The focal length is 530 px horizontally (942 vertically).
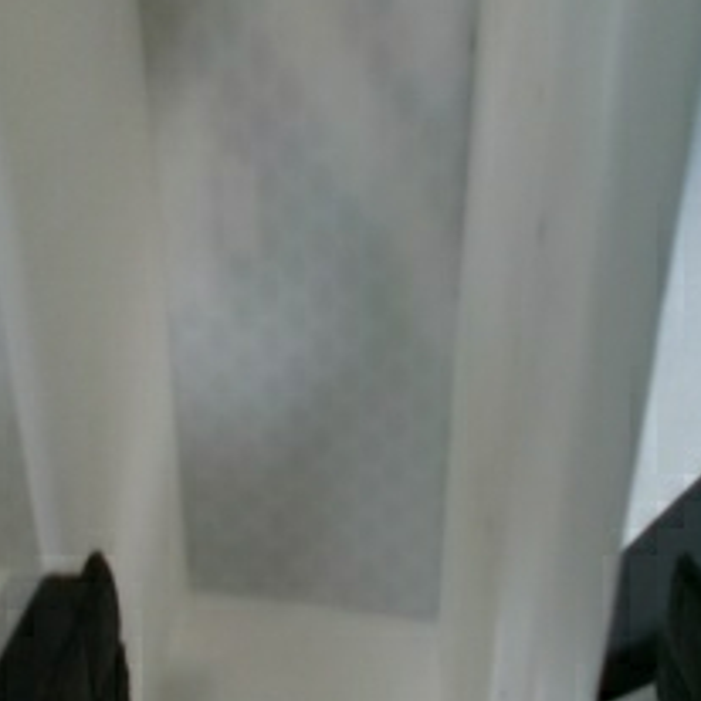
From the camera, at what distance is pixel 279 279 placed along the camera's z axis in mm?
118

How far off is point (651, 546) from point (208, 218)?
0.11 meters

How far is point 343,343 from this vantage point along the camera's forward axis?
120 millimetres

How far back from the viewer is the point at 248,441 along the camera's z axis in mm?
128

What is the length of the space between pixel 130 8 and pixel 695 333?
113mm

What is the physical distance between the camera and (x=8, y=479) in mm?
110

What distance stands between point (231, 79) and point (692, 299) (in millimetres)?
97

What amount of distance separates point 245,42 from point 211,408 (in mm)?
44

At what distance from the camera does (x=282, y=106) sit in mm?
108

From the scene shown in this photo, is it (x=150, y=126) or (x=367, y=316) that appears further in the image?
(x=367, y=316)

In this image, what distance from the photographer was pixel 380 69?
10.4cm

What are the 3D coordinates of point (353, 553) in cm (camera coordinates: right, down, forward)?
(0.1, 2.9, 13.5)

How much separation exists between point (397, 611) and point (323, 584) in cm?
1.8

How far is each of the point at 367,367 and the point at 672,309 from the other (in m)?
0.06

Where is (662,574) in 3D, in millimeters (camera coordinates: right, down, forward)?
(74, 30, 126)

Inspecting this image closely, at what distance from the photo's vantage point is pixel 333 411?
125mm

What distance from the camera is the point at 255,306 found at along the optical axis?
0.12 m

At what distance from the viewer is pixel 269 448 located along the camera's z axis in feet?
0.42

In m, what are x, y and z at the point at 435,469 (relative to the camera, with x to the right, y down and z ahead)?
(0.020, 0.016, 0.126)
